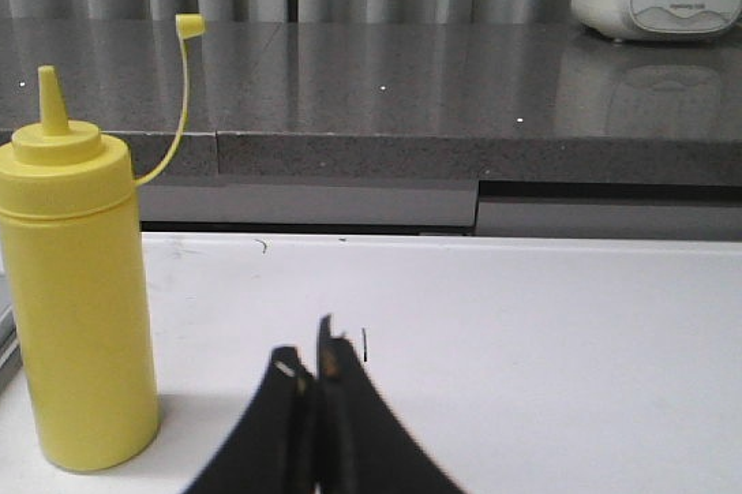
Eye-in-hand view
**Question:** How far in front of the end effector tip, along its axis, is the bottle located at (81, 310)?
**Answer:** 0.176m.

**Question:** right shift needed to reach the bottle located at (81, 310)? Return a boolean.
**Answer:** False

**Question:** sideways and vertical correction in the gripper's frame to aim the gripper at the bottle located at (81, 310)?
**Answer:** Left by 0.106m, down by 0.081m.

